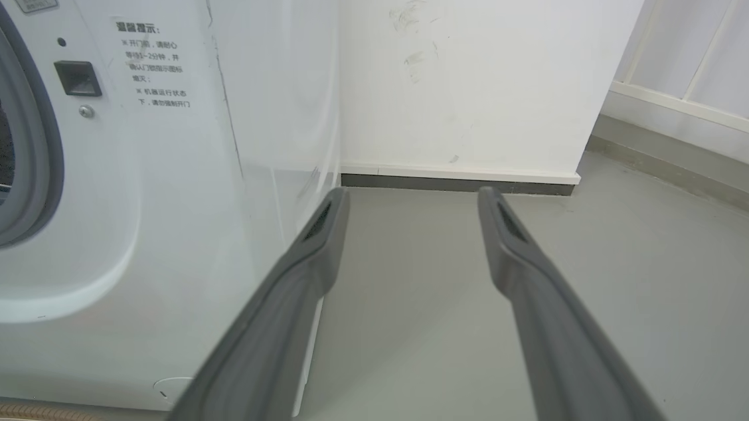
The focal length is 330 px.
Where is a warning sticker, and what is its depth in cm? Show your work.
Pixel: (149, 58)
Endpoints: (150, 22), (153, 107)
Span in the image = √((153 - 150)² + (107 - 22)²) = 85 px
True span ≈ 4.8 cm
Distance = focal length · true span / span in the image = 330 · 4.8 / 85 = 18.6 cm
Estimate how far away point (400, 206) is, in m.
0.91
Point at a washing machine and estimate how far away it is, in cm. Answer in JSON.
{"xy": [163, 111], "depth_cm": 19.7}
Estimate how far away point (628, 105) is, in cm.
139.6
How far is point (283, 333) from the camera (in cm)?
6.7
